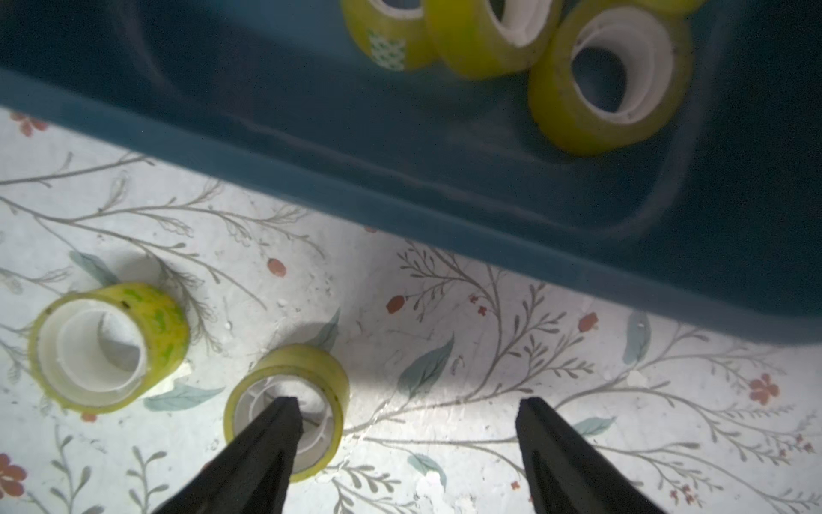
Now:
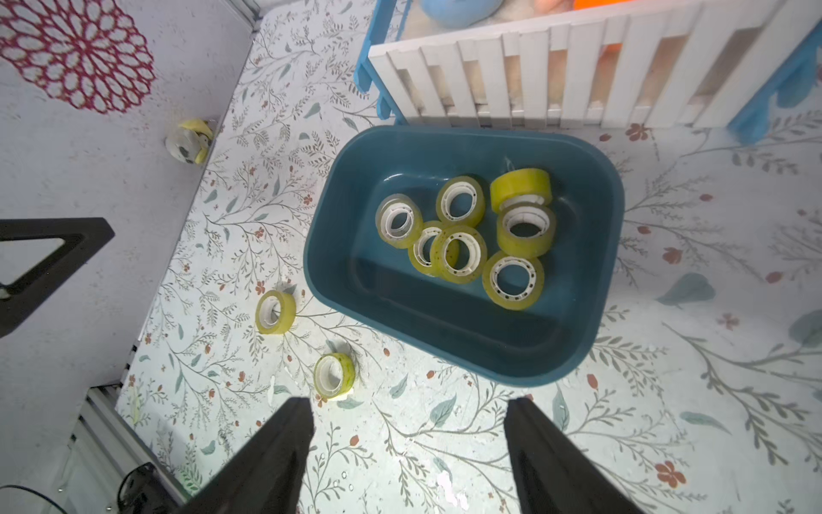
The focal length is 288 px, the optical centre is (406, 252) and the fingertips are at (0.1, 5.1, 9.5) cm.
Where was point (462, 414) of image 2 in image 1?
[465, 369]
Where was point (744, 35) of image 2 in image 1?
out of view
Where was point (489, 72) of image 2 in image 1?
out of view
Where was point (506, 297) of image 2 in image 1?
[596, 115]
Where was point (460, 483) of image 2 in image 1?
[462, 483]
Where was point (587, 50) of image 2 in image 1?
out of view
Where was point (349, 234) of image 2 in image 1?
out of view
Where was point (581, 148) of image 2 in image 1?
out of view
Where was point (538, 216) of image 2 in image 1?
out of view
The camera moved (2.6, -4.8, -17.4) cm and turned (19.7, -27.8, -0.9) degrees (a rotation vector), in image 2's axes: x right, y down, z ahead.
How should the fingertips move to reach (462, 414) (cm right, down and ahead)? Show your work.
Match in image 1: (465, 369)
Lens distortion: small
Without the rotation = (465, 369) rotated by (-19.7, 27.8, 0.9) degrees = (691, 584)
Disparity in x = 691 - 462 = 229 px
Pixels from centre = 691 - 406 = 285 px
Depth = (focal length × move right - pixels from centre × move ahead) / disparity = (288 × 2.6 - 285 × (-17.4)) / 229 = (748.8 - (-4959)) / 229 = 5707.8 / 229 = 24.9 cm
Right of the camera ≈ 4.8 cm
Down from the camera ≈ 13.1 cm
From the fingertips = (right, down, depth) - fingertips = (4.8, 13.1, 24.9) - (0.1, 5.1, 9.5) = (4.7, 8.0, 15.4) cm
Would closing now pinch that exact spot? no
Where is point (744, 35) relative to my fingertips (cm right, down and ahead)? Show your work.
Match in image 1: out of view, so can't triangulate
Depth ≈ 16.8 cm
Right of the camera ≈ 19.8 cm
Down from the camera ≈ -11.8 cm
From the fingertips = (right, down, depth) - fingertips = (19.8, -11.8, 16.8) - (0.1, 5.1, 9.5) = (19.7, -16.9, 7.3) cm
Would closing now pinch that exact spot? no
